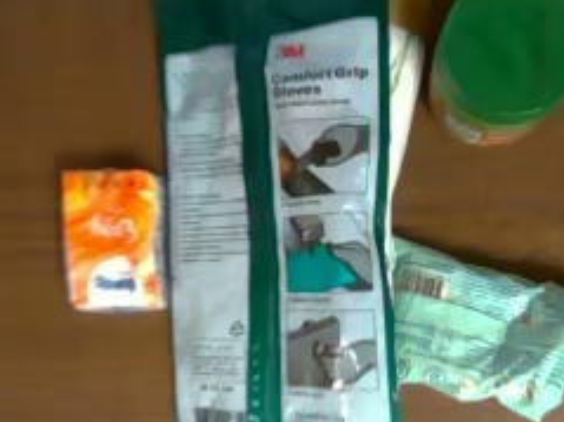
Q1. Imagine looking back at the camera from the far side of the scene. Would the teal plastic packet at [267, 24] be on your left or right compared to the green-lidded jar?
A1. Right

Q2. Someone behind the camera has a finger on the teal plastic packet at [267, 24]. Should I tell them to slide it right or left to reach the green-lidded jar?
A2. Right

